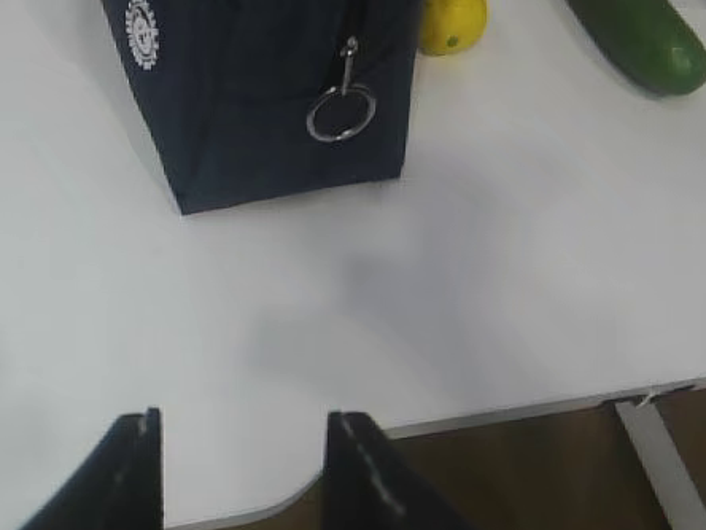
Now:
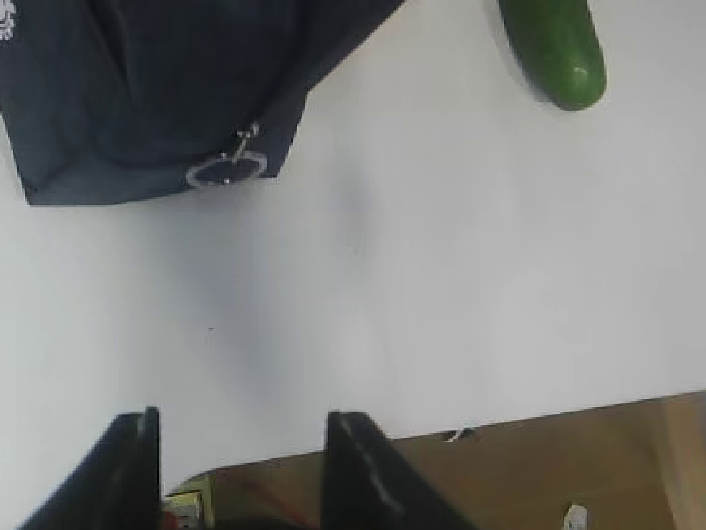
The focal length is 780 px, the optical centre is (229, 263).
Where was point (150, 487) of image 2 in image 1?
on the gripper
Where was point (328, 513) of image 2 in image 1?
on the gripper
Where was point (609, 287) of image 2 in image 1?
out of view
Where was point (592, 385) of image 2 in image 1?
out of view
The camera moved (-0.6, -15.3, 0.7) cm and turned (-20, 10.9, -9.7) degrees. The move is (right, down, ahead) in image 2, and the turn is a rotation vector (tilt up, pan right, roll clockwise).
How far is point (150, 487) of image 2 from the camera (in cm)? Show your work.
In image 1: it moves with the camera, so can't triangulate
Depth by eye ≈ 10.4 cm
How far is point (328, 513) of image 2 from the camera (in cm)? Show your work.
In image 1: it moves with the camera, so can't triangulate
Depth by eye ≈ 11.3 cm
